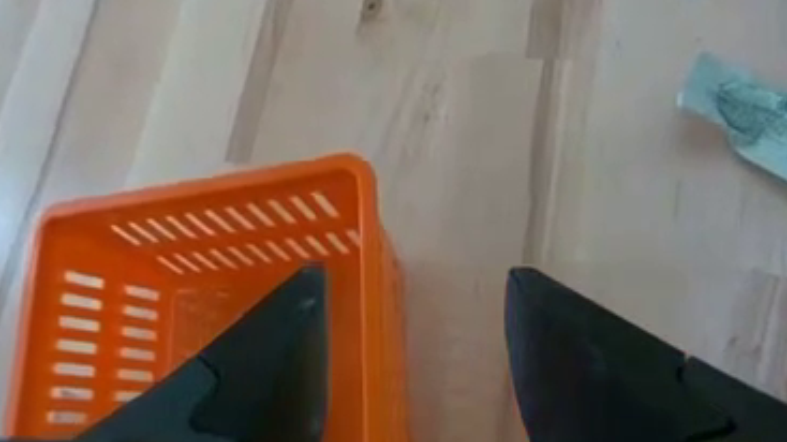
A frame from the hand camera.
What lateral correction lines the TCP up with the orange basket at pixel x=161, y=258? -> 0.076 meters left
Estimate how much forward motion is left before the fingertips draw level with the orange basket at pixel x=161, y=258. -> 0.113 meters
